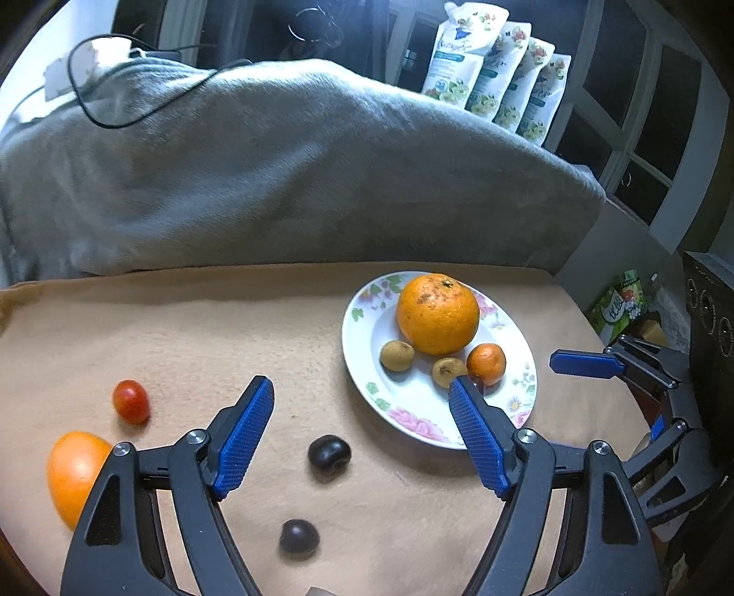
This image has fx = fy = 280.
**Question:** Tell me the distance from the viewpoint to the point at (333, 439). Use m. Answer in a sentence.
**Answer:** The point at (333, 439) is at a depth of 0.162 m.

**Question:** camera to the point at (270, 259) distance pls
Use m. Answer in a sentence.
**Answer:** Looking through the camera, the point at (270, 259) is about 0.244 m away.

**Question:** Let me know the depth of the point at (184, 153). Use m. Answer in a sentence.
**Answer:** The point at (184, 153) appears at a camera distance of 0.158 m.

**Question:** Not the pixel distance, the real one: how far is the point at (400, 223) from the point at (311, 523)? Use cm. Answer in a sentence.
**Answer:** Between the point at (400, 223) and the point at (311, 523), the distance is 25.8 cm.

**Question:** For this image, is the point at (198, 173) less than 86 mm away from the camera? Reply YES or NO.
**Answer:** NO

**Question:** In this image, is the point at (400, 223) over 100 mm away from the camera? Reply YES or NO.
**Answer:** YES

